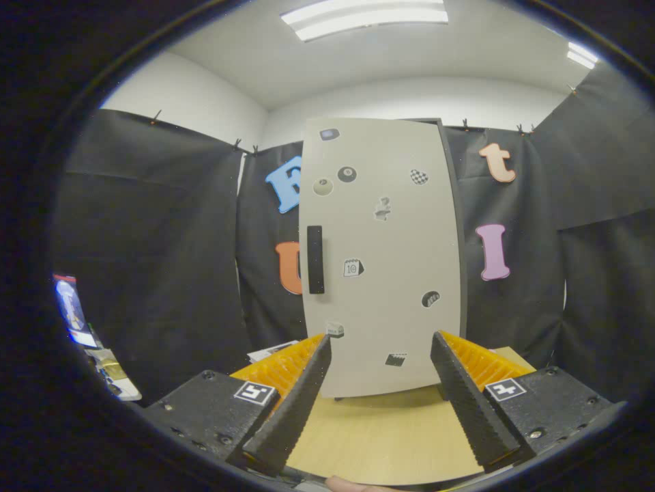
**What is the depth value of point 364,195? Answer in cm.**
~41.7 centimetres

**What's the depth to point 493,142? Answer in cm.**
~80.7 centimetres

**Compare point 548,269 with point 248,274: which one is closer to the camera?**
point 548,269

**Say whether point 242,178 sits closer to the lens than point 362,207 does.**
nope

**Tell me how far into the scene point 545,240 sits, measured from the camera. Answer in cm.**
~66.7 centimetres

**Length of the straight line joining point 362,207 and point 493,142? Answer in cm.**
~106.5 centimetres

